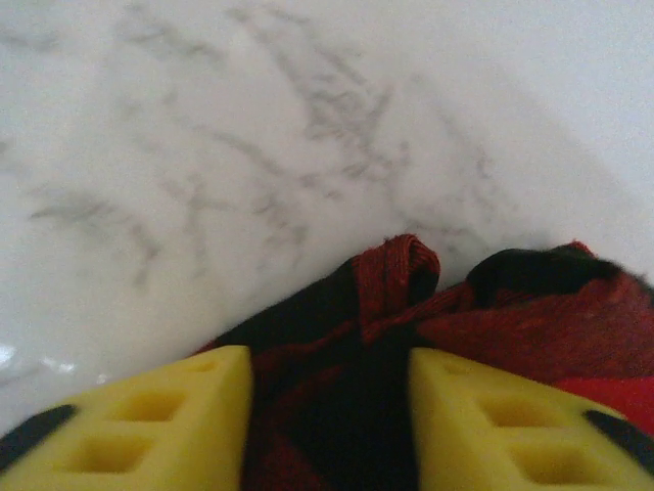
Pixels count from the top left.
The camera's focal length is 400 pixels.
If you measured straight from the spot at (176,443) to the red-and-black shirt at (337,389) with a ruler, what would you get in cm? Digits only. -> 3.7
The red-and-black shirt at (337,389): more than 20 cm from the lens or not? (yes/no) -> no
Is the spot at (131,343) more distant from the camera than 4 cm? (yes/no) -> yes
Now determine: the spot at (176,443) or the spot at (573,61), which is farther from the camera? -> spot at (573,61)
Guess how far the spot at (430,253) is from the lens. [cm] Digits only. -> 9.6
